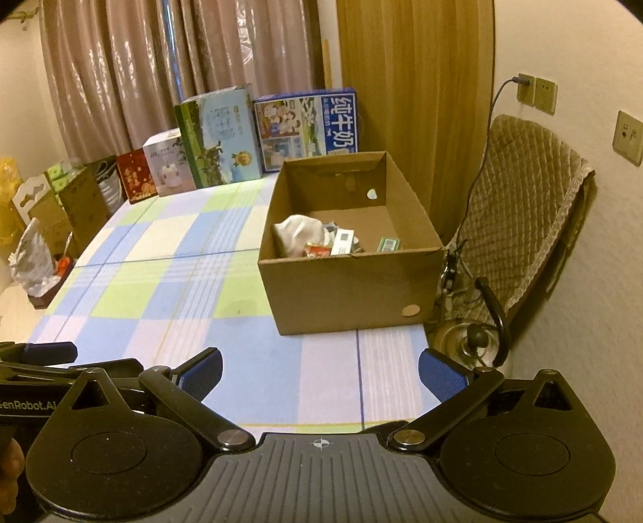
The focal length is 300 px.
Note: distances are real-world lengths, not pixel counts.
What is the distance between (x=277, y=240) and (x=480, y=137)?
2.833 feet

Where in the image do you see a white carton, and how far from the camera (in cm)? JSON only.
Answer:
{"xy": [344, 241], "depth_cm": 44.4}

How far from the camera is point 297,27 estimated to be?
1.171 m

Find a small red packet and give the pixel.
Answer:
(318, 250)

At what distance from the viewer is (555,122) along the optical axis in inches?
19.96

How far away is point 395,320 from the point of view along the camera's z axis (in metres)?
0.397

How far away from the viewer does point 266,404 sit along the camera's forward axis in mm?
338

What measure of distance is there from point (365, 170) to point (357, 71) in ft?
1.305

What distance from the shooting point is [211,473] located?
1.75 inches

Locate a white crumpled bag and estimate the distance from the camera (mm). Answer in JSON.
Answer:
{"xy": [297, 235], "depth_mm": 434}

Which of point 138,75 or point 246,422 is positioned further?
point 138,75

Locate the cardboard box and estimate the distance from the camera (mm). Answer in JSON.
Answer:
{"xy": [354, 290], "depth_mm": 358}

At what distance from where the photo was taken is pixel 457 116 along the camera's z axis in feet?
2.649

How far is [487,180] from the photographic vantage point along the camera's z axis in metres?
0.805

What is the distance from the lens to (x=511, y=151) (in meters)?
0.666

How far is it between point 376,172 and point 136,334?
1.813 ft

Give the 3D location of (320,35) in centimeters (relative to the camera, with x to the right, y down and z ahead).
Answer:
(0.1, -124.8, 117.8)

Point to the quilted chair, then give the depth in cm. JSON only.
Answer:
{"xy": [531, 209], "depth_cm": 61.4}

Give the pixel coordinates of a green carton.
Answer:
(389, 243)

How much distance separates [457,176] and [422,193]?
0.496ft

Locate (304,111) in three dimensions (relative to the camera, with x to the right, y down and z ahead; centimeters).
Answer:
(-4.5, -44.8, 72.0)

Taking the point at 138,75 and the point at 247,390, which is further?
the point at 138,75

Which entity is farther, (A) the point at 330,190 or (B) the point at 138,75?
(B) the point at 138,75
